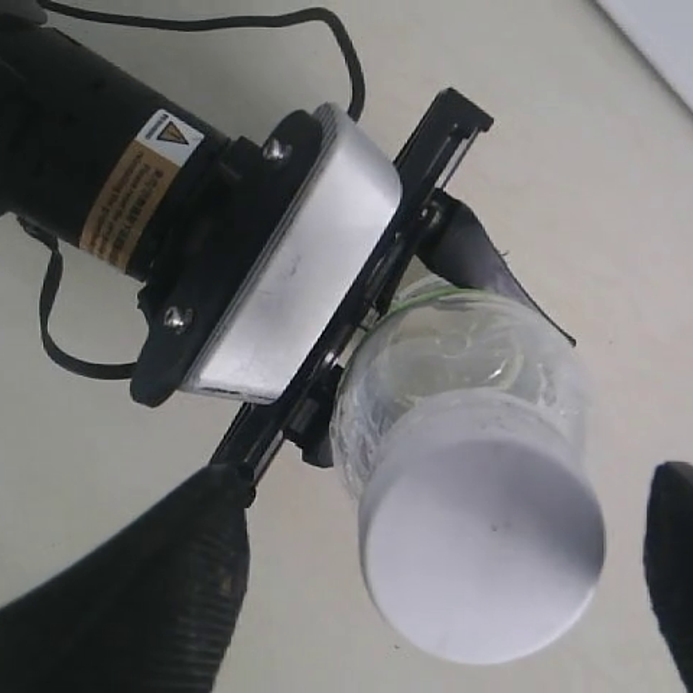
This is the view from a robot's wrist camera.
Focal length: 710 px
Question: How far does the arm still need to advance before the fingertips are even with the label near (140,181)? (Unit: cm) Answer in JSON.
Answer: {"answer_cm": 11}

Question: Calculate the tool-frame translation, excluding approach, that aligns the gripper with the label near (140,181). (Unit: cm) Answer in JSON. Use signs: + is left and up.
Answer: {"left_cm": 9, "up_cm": 4}

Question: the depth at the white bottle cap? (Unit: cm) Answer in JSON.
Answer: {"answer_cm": 11}

